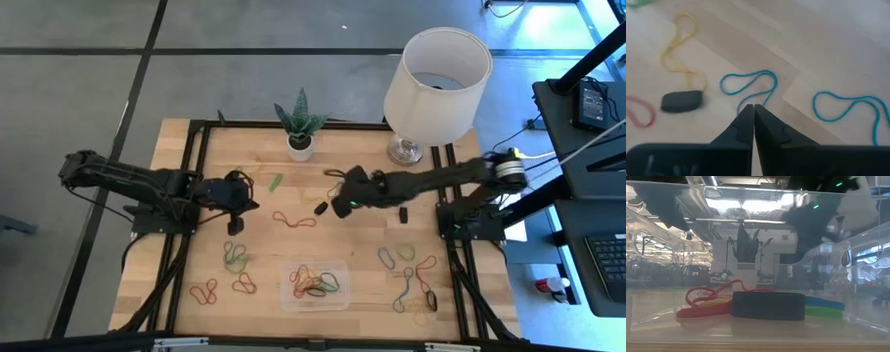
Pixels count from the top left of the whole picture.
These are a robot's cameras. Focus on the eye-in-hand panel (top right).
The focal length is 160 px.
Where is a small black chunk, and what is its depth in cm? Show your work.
Position in the image: (681, 101)
Edge pixels: (661, 103), (702, 100)
Size in the image = √((702 − 661)² + (103 − 100)²) = 41 px
Actual size ≈ 5.1 cm
Distance from the camera = focal length × actual size ÷ size in the image = 160 × 5.1 ÷ 41 = 19.9 cm
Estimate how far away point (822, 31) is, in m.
0.229
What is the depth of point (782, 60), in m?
0.221
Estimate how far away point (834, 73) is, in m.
0.213
